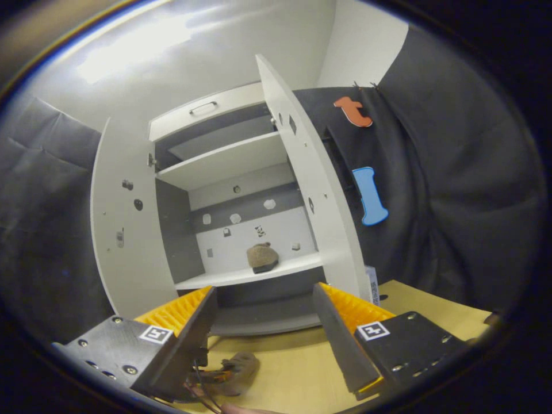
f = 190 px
Compute the depth of the spot at pixel (368, 198) in camera coordinates. In inches, please. A rough figure will do.
=> Roughly 32 inches
Guess how far the white shelf near (239, 277) is from the lens. In inches, please. A rough figure will do.
=> Roughly 20 inches
what is distance of the spot at pixel (244, 223) to the camera
In inches, please. A rough figure will do.
=> Roughly 31 inches
Estimate the camera's range to the spot at pixel (296, 146). In inches, please. A rough figure will do.
=> Roughly 14 inches
